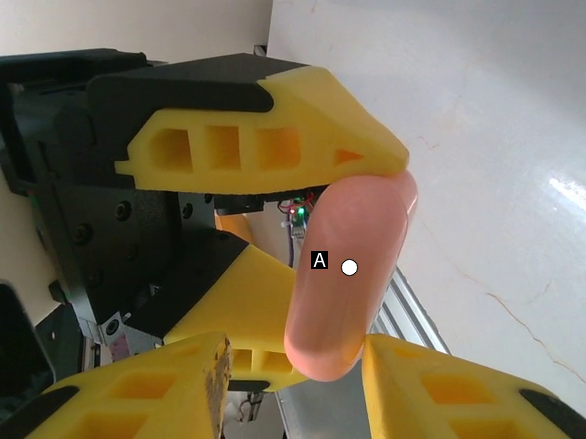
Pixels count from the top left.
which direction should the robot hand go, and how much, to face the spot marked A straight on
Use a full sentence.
The gripper is lined up with the spot marked A once it moves 11 mm right and 28 mm up.
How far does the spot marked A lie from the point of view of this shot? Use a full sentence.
Looking through the camera, the spot marked A is about 77 mm away.
